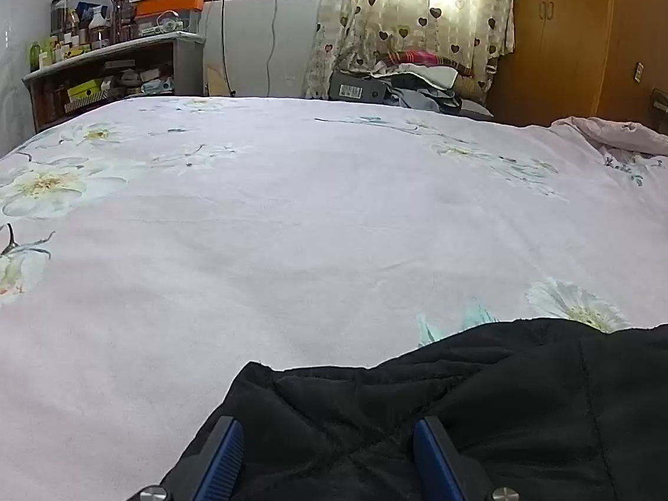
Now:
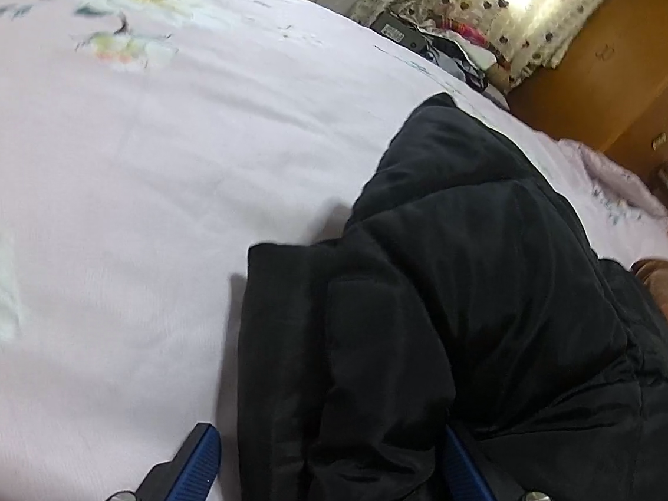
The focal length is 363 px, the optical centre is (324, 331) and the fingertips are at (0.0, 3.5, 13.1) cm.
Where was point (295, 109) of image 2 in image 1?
[176, 272]
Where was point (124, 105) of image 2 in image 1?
out of view
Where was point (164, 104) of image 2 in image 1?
[30, 337]
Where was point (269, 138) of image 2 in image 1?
[134, 337]
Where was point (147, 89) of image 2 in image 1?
[18, 322]
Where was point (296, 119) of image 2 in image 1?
[175, 288]
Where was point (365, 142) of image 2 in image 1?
[271, 273]
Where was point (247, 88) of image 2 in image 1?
[119, 273]
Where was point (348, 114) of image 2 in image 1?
[251, 239]
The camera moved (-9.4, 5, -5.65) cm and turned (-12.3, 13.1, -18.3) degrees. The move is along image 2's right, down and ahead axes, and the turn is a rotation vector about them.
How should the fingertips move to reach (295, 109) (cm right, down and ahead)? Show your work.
Match in image 1: (176, 272)
Lens distortion: significant, but it mostly cancels in the depth
Without the rotation = (176, 272) rotated by (12.3, -13.1, 18.3) degrees = (98, 105)
Parallax in x = 98 - 295 = -197 px
Pixels from centre = 98 - 324 = -226 px
Depth = (focal length · move right - pixels from centre · move ahead) / parallax = (363 · (-9.4) - (-226) · (-5.65)) / (-197) = (-3412.2 - 1276.9) / (-197) = -4689.1 / (-197) = 23.8 cm
Right of the camera ≈ -2.2 cm
Down from the camera ≈ -16.8 cm
Offset = (right, down, depth) - fingertips = (-2.2, -16.8, 23.8) - (0.0, 3.5, 13.1) = (-2.2, -20.3, 10.7) cm
Between the fingers? no
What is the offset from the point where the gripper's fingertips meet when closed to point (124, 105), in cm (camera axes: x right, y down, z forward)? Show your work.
Match in image 1: out of view, so can't triangulate
Depth ≈ 14.5 cm
Right of the camera ≈ -10.7 cm
Down from the camera ≈ -12.1 cm
Offset = (right, down, depth) - fingertips = (-10.7, -12.1, 14.5) - (0.0, 3.5, 13.1) = (-10.7, -15.6, 1.4) cm
Between the fingers? no
